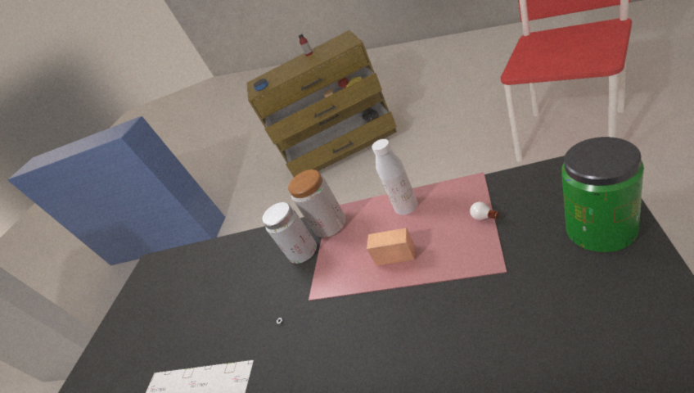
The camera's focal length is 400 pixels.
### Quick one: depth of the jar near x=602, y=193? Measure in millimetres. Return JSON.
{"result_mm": 480}

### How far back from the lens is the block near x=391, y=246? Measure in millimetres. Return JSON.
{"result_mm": 652}

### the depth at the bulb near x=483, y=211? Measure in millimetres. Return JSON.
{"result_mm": 655}

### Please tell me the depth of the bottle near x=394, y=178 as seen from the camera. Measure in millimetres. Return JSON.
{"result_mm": 702}

